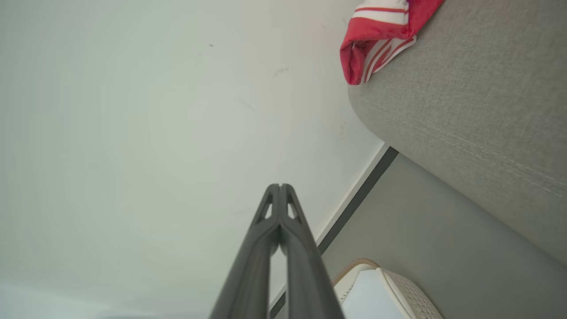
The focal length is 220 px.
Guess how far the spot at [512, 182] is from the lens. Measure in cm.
15.3 cm
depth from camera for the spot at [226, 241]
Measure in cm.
75.0 cm
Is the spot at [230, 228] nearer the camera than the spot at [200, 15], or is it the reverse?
The spot at [200, 15]
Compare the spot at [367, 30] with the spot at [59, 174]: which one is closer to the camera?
The spot at [367, 30]
